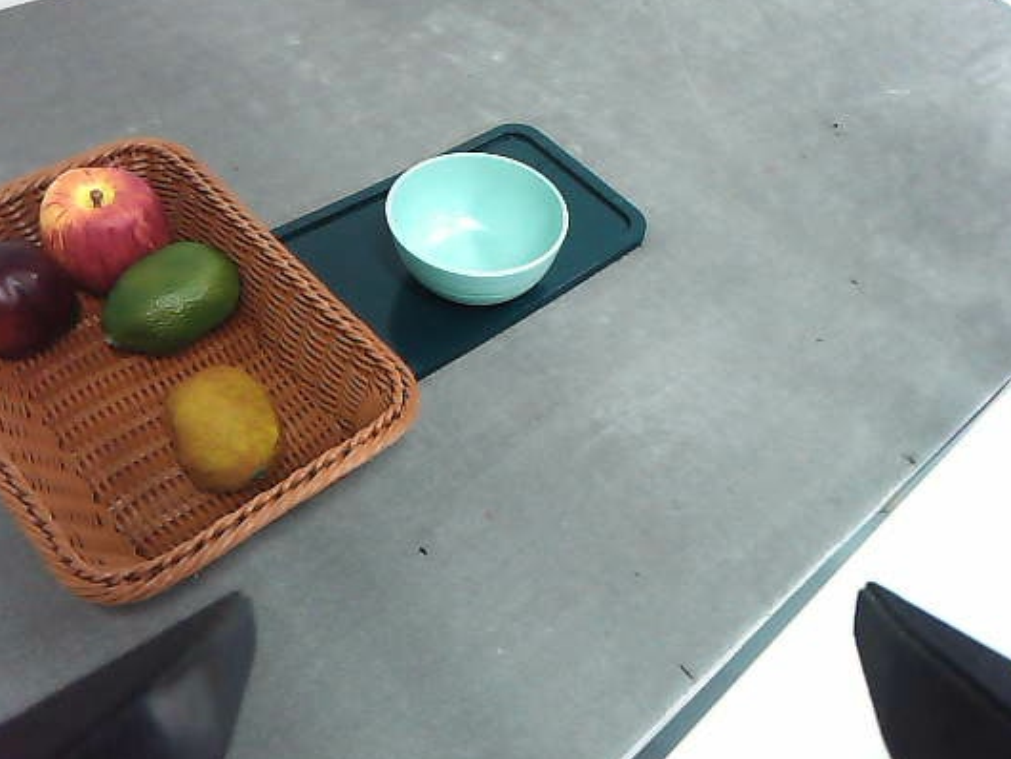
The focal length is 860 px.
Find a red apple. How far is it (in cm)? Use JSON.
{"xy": [98, 225], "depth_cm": 50.3}
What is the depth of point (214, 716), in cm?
11.0
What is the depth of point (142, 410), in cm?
50.7
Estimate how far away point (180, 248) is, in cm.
51.8
